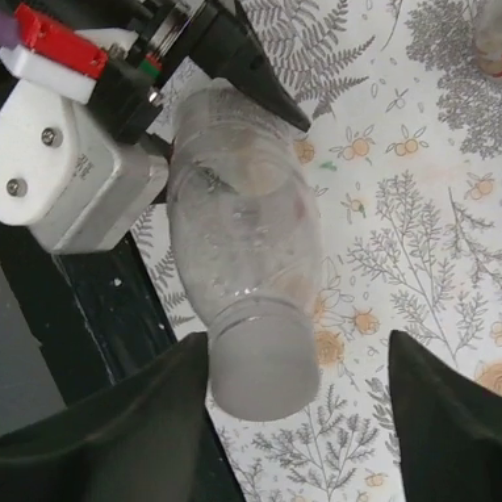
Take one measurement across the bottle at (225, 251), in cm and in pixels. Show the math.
True size ≈ 5.3 cm
Edges: (174, 258), (319, 241)
Size in pixels = sqrt((319 - 174)^2 + (258 - 241)^2) = 146 px
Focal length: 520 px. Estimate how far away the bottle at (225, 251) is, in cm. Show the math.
Depth = focal length * true size / size in pixels = 520 * 5.3 / 146 = 18.9 cm
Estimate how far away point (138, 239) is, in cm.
42.0
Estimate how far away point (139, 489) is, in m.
0.086
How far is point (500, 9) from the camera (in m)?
0.270
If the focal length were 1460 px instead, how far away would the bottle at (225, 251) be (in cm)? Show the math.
Depth = focal length * true size / size in pixels = 1460 * 5.3 / 146 = 53.0 cm
